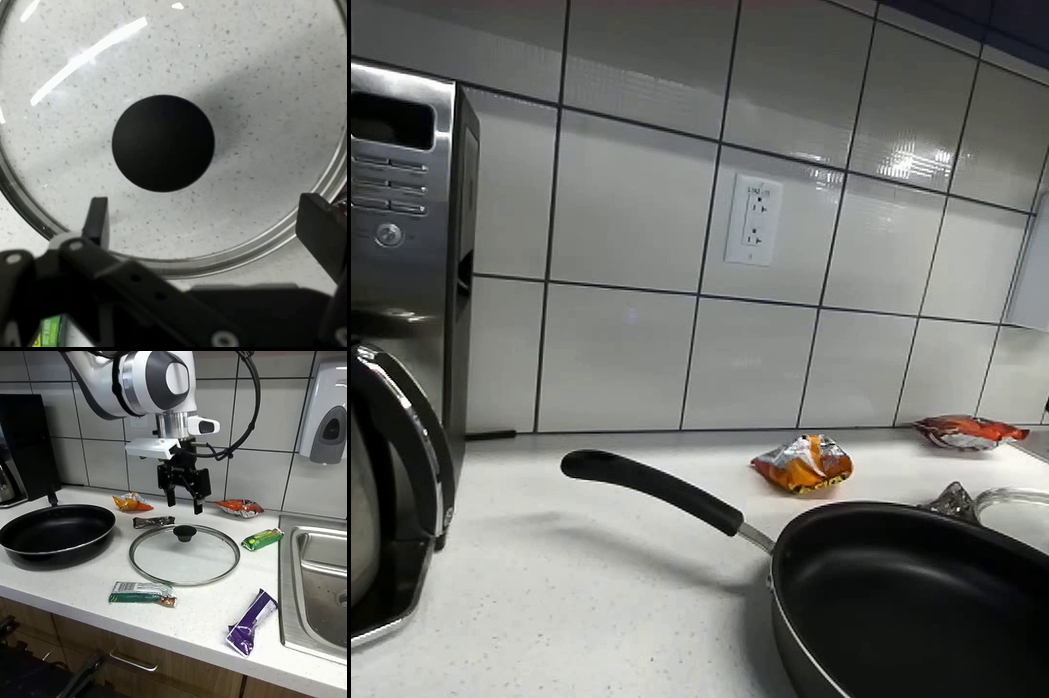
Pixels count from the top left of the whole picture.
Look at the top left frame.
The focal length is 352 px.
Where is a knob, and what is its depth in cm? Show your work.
Position in the image: (162, 142)
Edge pixels: (111, 143), (214, 143)
Span in pixels = 214 − 111 = 103 px
Real span ≈ 5.7 cm
Distance = focal length × real span / span in pixels = 352 × 5.7 / 103 = 19.5 cm
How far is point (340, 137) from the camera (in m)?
0.256
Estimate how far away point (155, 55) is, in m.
0.242
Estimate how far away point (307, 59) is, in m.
0.236
